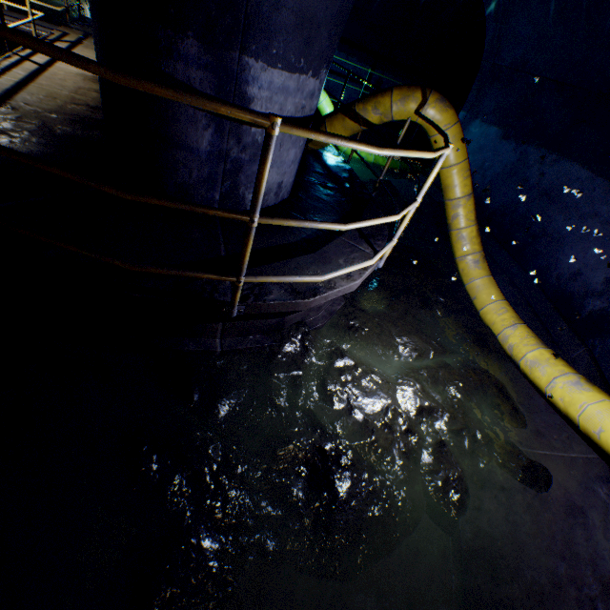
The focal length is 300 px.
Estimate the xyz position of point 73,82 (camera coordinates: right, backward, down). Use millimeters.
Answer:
(-3312, -4371, -3190)

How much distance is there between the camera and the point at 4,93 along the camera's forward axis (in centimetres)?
346

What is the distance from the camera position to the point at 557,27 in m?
5.11

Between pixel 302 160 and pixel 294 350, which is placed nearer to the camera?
pixel 294 350

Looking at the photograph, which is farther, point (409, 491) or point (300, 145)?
point (300, 145)

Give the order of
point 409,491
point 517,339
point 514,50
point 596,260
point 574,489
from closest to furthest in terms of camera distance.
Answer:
point 409,491, point 574,489, point 517,339, point 596,260, point 514,50

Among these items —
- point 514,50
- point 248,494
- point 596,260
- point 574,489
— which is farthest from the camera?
point 514,50

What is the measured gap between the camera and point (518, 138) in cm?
596

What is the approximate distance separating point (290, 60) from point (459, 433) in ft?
12.1

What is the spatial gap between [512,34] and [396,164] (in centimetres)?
400

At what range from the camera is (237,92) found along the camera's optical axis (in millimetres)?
2467

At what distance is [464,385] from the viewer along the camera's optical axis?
11.3 feet

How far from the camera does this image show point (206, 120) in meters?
2.56

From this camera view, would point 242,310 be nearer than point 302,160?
Yes

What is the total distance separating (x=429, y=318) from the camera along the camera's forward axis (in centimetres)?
429

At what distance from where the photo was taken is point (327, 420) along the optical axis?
2748 millimetres

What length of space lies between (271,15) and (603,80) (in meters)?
5.56

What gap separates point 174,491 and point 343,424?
4.60ft

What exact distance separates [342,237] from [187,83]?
2008 mm

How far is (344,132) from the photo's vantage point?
4594mm

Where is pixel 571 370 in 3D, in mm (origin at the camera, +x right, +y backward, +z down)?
(2958, -3387, 725)

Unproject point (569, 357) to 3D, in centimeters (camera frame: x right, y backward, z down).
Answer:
(361, -417, 72)

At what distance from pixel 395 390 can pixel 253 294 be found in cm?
177
